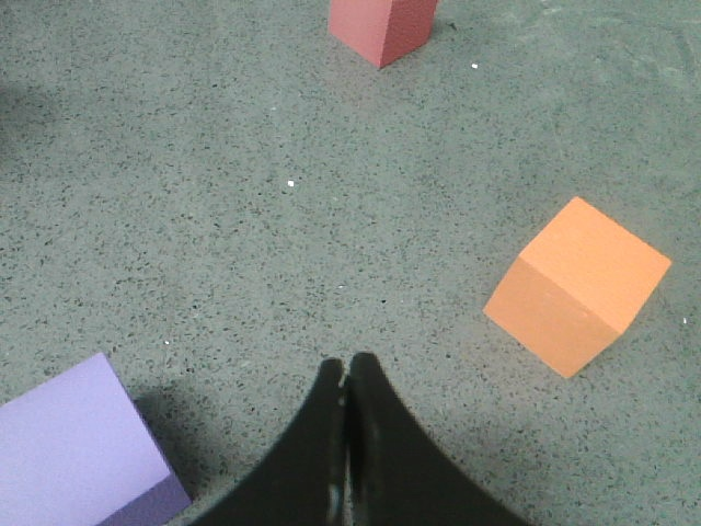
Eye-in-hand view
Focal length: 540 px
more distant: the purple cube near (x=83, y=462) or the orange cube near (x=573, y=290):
the orange cube
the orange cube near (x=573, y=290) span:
3 inches
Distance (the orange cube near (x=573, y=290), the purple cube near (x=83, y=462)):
9 inches
